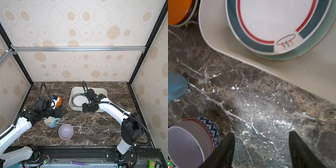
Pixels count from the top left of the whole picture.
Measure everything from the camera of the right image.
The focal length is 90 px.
1. Determine how far the end effector tips are from the orange plate @ x=171, y=11. Tell me briefly.
The orange plate @ x=171, y=11 lies roughly 358 mm from the fingertips.
2. Relative to the fingertips, is the lilac bowl @ x=185, y=144 or the plastic bin @ x=331, y=75 nearer? Answer in a sentence.
Of the lilac bowl @ x=185, y=144 and the plastic bin @ x=331, y=75, the one closer to the gripper's fingertips is the plastic bin.
3. how much further forward from fingertips to the mint plate @ x=309, y=45
Answer in a sentence.
In the gripper's forward direction, the gap from the tips to the mint plate @ x=309, y=45 measures 105 mm.
4. What side-to-side motion aligns the claw with the patterned bowl @ x=212, y=126? Answer in a sentence.
The sideways correction needed to align the end effector with the patterned bowl @ x=212, y=126 is 120 mm to the left.
